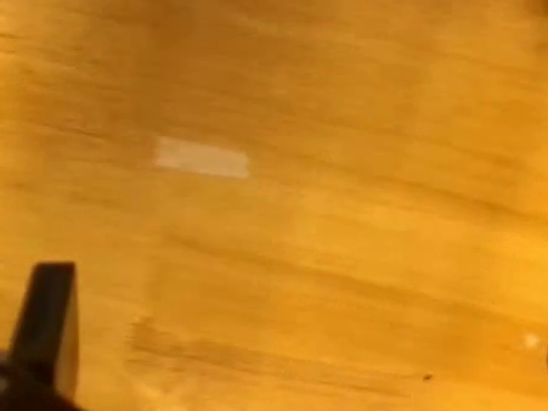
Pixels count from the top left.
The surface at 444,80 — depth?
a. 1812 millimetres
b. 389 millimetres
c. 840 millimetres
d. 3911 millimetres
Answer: b.
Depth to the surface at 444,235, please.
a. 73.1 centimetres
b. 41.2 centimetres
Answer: b.
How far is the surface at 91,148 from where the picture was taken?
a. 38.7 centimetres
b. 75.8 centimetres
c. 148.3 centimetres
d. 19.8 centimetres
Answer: a.
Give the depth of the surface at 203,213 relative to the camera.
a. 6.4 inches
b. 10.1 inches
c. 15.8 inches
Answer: c.
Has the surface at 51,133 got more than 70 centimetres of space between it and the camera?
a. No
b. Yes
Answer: a.
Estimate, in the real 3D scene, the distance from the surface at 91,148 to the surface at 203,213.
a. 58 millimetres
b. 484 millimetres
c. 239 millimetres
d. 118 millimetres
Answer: a.
